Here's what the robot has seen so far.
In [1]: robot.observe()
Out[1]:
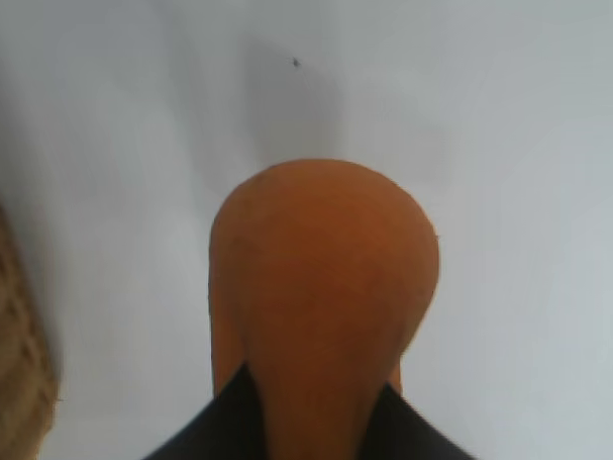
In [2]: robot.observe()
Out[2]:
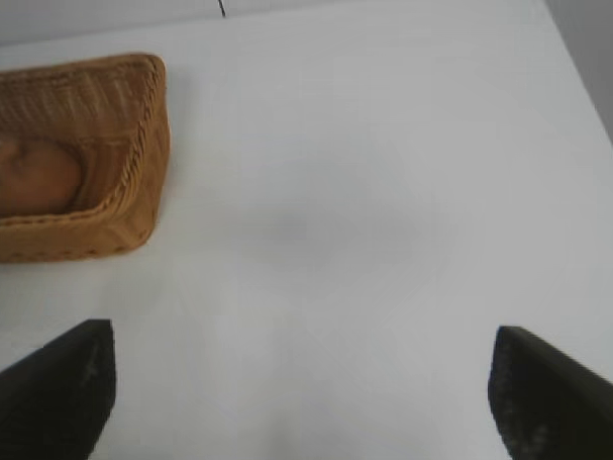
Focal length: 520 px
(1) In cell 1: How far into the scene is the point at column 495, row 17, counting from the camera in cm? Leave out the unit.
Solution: 16.1
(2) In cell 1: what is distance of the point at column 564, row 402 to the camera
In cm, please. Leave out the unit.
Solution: 19.9
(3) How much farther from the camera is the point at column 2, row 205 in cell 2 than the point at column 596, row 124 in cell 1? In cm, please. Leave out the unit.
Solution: 28.2
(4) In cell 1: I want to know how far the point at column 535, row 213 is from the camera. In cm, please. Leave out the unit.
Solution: 17.9
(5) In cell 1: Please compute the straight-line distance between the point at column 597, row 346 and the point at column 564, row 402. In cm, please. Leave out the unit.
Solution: 2.6
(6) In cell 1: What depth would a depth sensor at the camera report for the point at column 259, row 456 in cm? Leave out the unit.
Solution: 6.8
